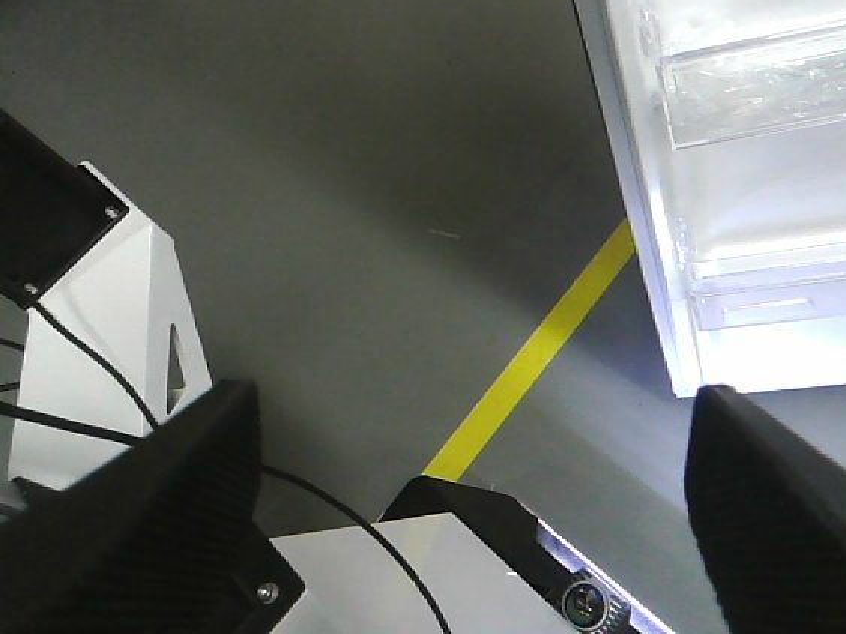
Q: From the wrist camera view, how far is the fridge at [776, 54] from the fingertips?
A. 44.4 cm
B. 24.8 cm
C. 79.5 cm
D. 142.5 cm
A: A
